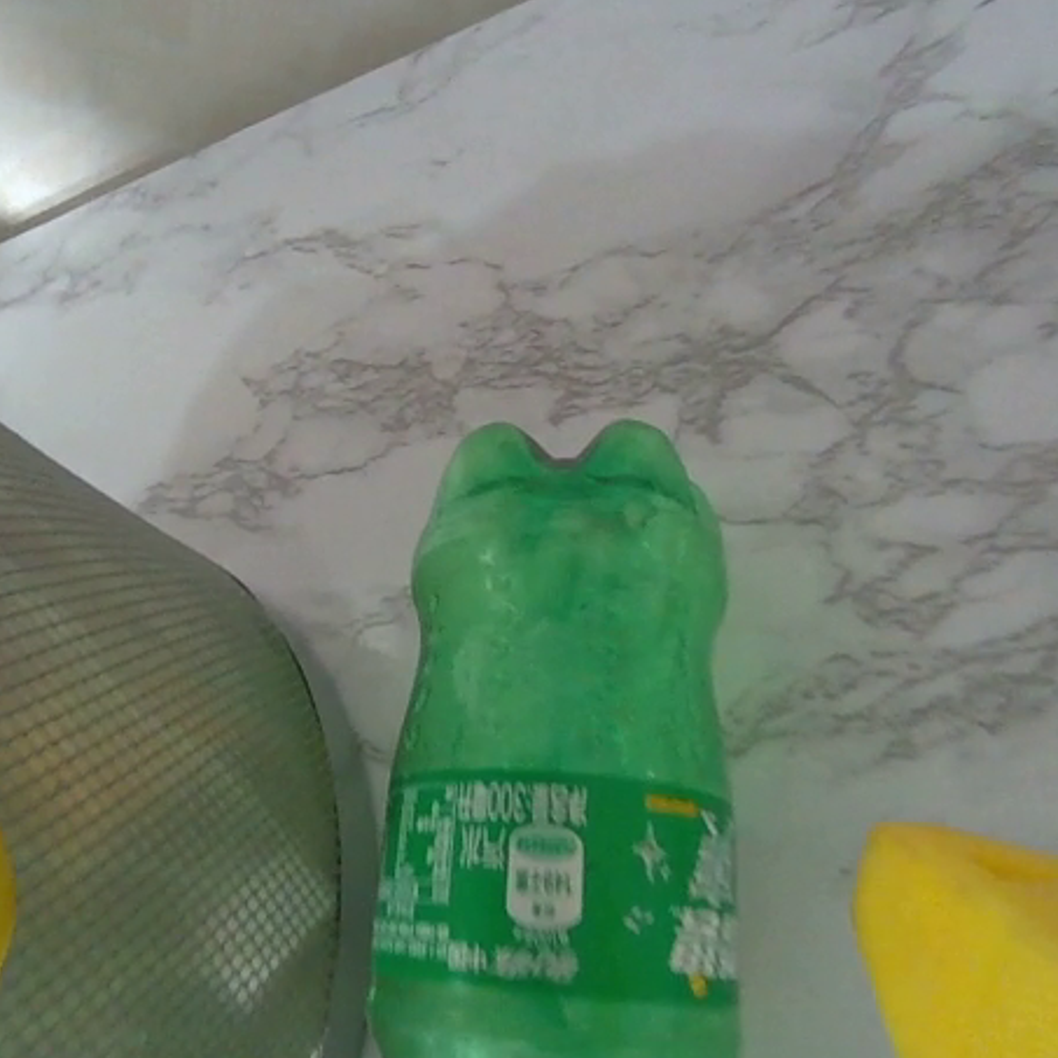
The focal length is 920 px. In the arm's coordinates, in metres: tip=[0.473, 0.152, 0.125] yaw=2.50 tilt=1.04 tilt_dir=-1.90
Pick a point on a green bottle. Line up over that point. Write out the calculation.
Green bottle: at (554, 739)
Going straight down, the gripper lands at: (595, 920)
Error right in the image ≈ -0.003 m
Error up in the image ≈ 0.026 m
Image right, in the arm's axes = (cos(yaw), sin(yaw)) = (cos(2.50), sin(2.50)) = (-0.801, 0.598)
Image up, in the arm's axes = (-sin(yaw), cos(yaw)) = (-0.598, -0.801)
Move = error right * image right + error up * image up = -0.003 * (-0.801, 0.598) + 0.026 * (-0.598, -0.801) = (-0.013, -0.023) m
Target = tip + move = (0.473, 0.152) + (-0.013, -0.023) = (0.460, 0.129) m
Length of the move = sqrt((-0.013)^2 + (-0.023)^2) = 0.026 m
Already lined up (within 0.02 m)? 0.026 >= 0.02, so no
